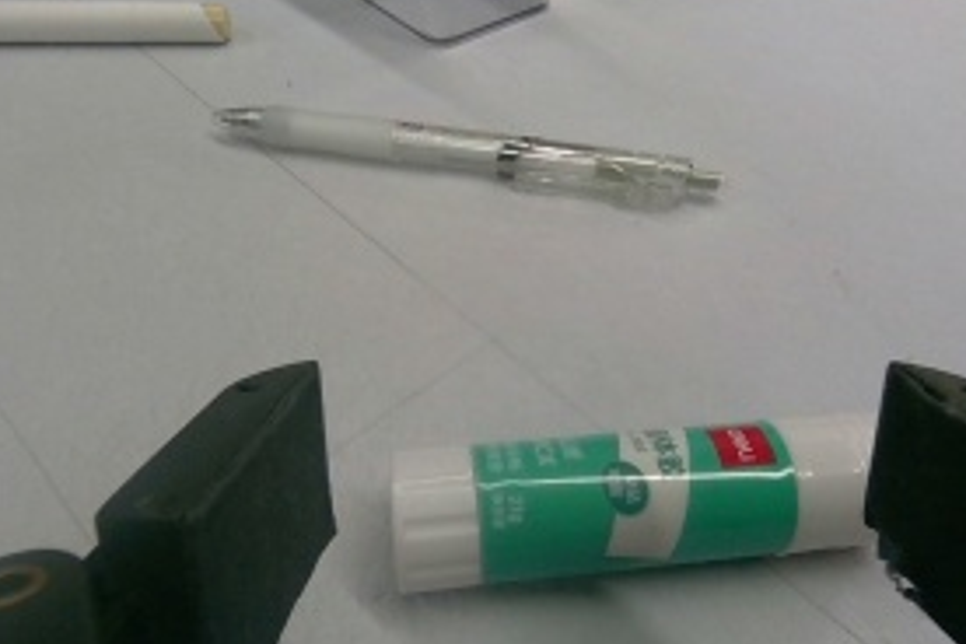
### Length of the green label? [centimeters] Format: JSON
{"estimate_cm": 6}

### Which of the pen seen at x=642, y=180 and the green label is at the greater distance from the camera? Format: JSON
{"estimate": "pen"}

### narrower than 1 cm, the green label? Format: JSON
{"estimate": false}

